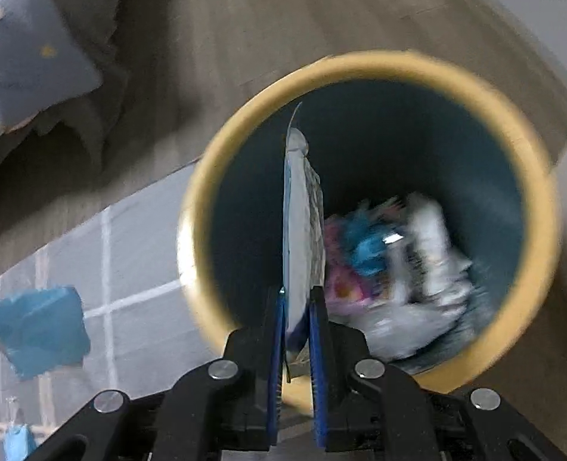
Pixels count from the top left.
Question: What's the distance from my viewpoint to point (526, 370) in inches? Tell me briefly.
Answer: The distance from the camera to point (526, 370) is 13.9 in.

Question: What's the distance from my viewpoint to point (117, 348) in inches? Tell me briefly.
Answer: The distance from the camera to point (117, 348) is 11.7 in.

Question: What's the distance from my viewpoint to point (477, 22) in inches? Tell me briefly.
Answer: The distance from the camera to point (477, 22) is 21.2 in.

